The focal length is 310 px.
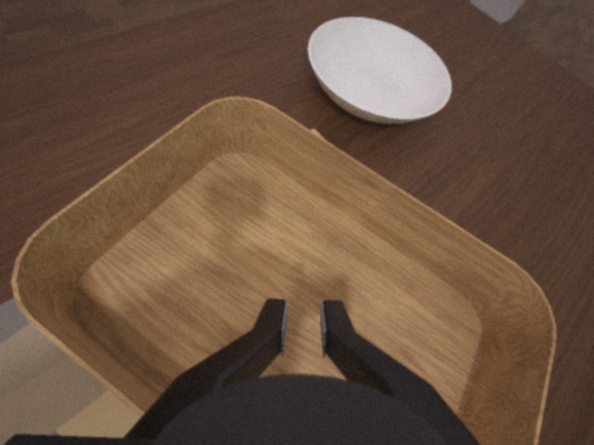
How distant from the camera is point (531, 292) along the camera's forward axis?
217 mm

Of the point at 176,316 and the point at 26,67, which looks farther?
the point at 26,67

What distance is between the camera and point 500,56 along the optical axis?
0.48 m

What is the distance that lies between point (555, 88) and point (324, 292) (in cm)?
48.8

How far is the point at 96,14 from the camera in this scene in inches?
62.88

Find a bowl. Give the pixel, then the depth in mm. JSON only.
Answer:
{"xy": [378, 71], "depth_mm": 395}

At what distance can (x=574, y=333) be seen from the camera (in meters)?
0.28

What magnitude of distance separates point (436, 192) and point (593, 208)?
198 millimetres

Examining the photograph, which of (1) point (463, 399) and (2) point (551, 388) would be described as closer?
(1) point (463, 399)

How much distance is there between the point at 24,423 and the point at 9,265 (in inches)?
4.09

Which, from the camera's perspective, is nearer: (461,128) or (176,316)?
(176,316)

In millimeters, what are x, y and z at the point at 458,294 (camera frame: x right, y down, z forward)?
(140, 63, 271)

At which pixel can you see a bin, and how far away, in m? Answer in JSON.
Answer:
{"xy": [298, 239], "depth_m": 0.267}

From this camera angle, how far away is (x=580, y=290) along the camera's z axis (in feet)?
0.99

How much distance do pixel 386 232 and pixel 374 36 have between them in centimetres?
26.7

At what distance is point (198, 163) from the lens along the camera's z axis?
0.27m

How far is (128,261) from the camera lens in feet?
0.76

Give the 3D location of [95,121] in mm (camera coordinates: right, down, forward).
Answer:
(-185, -93, 289)

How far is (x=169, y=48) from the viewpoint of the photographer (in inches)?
13.83
